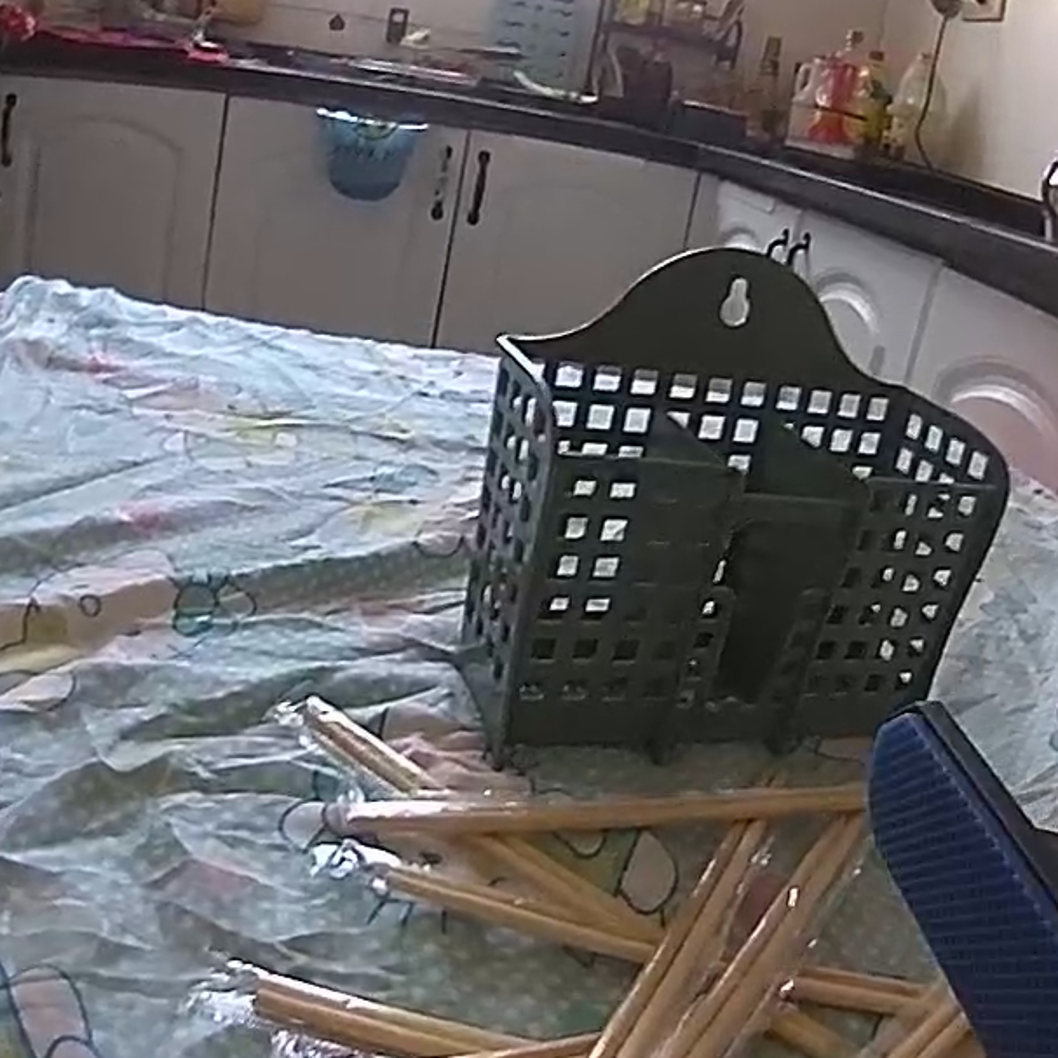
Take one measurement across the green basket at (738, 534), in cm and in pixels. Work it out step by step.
True size: about 17.4 cm
Edge pixels: (723, 249), (740, 739)
Size in the image = sqrt((740 - 723)^2 + (739 - 249)^2) = 490 px
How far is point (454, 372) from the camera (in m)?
0.741
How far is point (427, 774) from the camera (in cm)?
32.2
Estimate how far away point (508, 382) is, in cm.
34.8
